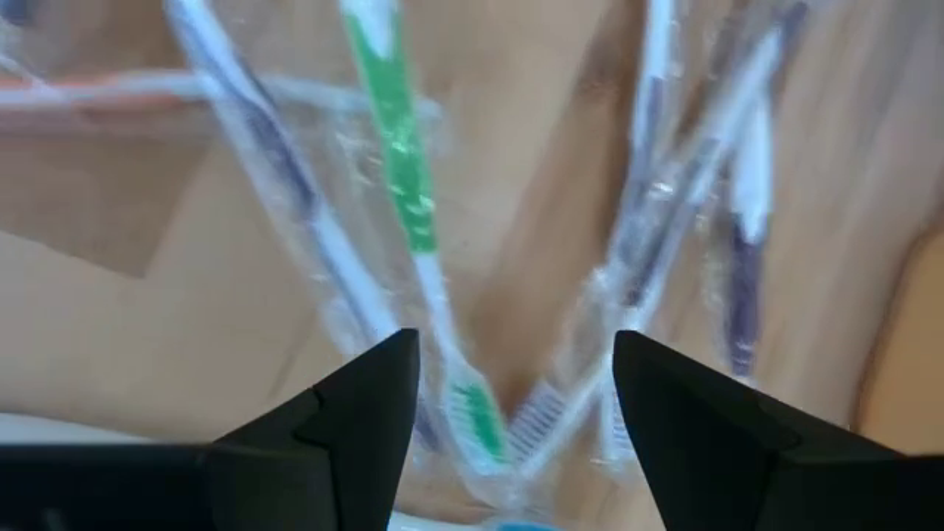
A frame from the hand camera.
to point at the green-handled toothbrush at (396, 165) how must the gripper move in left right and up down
left 33 mm / up 34 mm
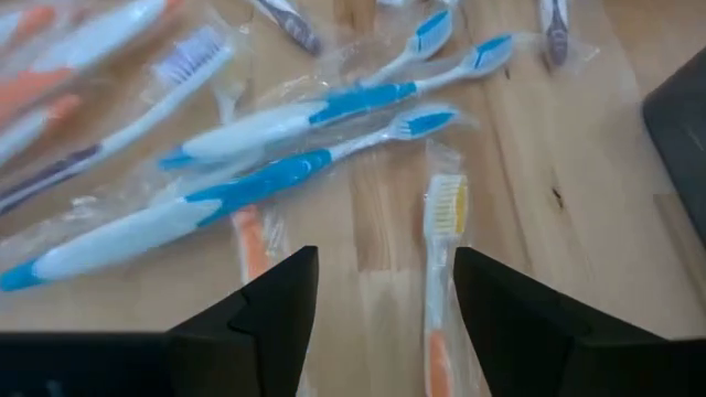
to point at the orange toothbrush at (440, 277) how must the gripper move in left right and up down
right 27 mm / down 29 mm
